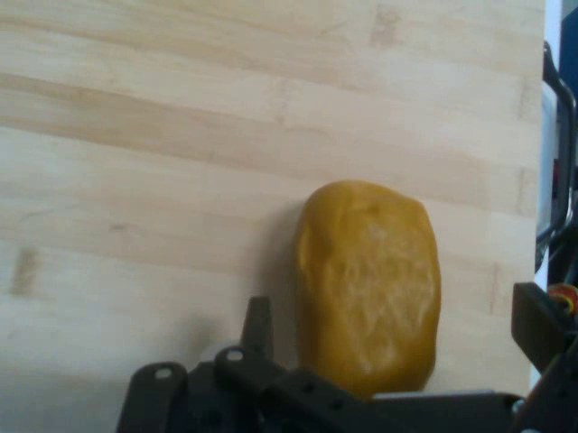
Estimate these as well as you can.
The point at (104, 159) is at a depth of 233 mm.
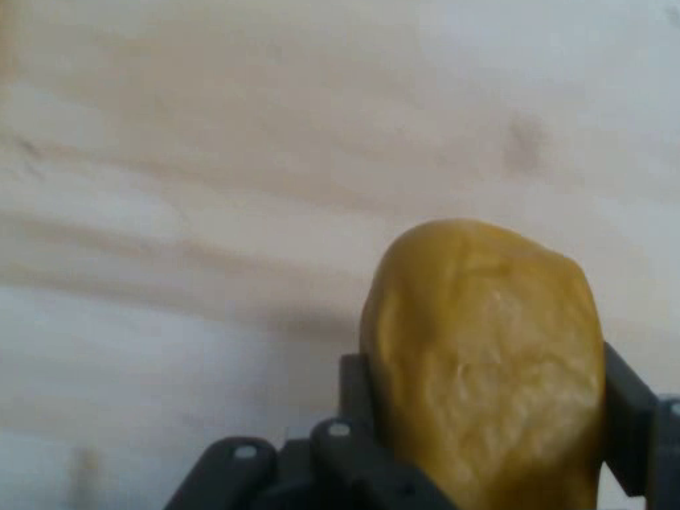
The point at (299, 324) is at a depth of 280 mm.
